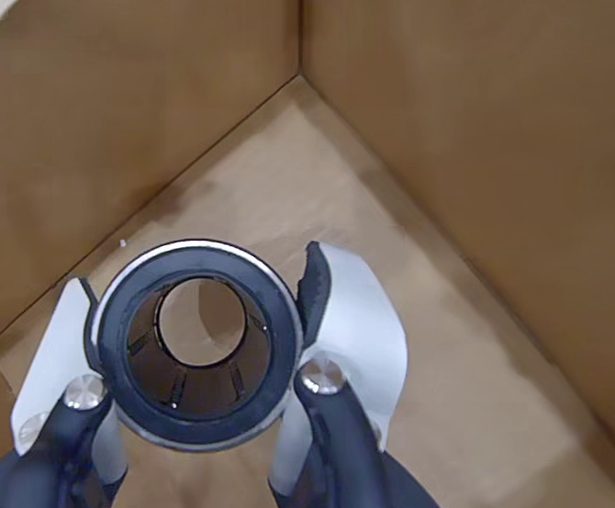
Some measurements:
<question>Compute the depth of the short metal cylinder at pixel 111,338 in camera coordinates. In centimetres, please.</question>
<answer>about 9.0 cm</answer>
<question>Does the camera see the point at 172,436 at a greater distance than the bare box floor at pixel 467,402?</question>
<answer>no</answer>
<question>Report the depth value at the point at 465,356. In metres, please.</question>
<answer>about 0.203 m</answer>
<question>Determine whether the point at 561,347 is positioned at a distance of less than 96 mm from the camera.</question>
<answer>no</answer>
